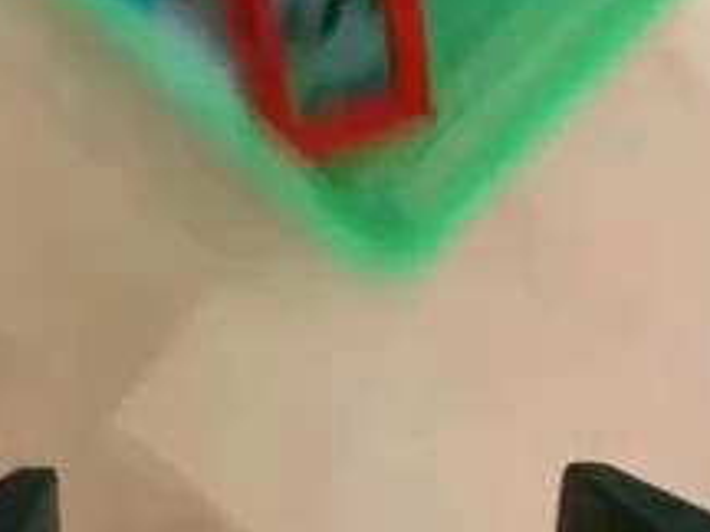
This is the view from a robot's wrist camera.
> Check which of the spot at (215,67) and the spot at (425,382) is farther from the camera. Answer in a sentence.
Seen from the camera, of the spot at (215,67) and the spot at (425,382) the further one is the spot at (425,382).
> Need to know the nearer one: the spot at (448,218) or the spot at (205,221). Answer in a sentence.
Between the spot at (448,218) and the spot at (205,221), the lens is nearest to the spot at (448,218).
> In this picture, how far from the camera is the green basket located at (491,113)? Answer in a sentence.
The range from the camera to the green basket located at (491,113) is 19.8 centimetres.
> Check which of the spot at (616,221) and the spot at (248,4) is farther from the camera. Answer in a sentence.
Between the spot at (248,4) and the spot at (616,221), the one that lies farther from the camera is the spot at (616,221).
> What is the depth value of the spot at (294,182)? Answer in a sentence.
In camera coordinates, the spot at (294,182) has a depth of 18.5 centimetres.
